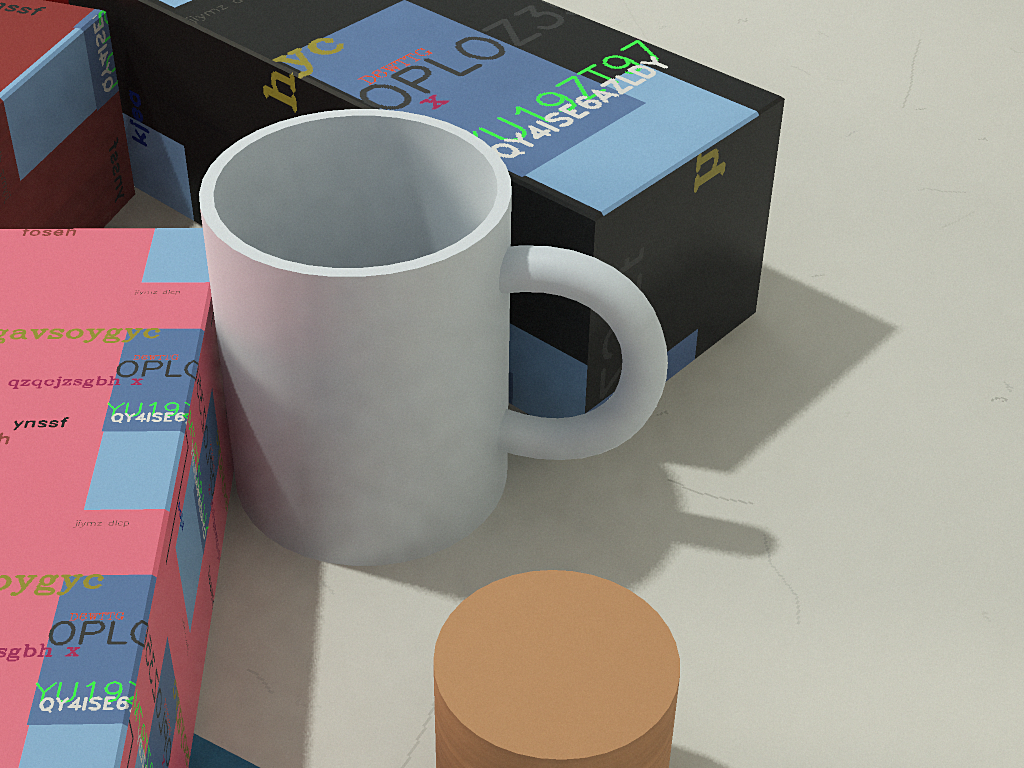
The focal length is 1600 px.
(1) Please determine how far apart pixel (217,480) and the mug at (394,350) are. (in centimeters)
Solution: 6.2 centimetres
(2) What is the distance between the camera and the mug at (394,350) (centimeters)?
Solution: 33.0 centimetres
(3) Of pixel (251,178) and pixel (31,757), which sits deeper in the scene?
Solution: pixel (251,178)
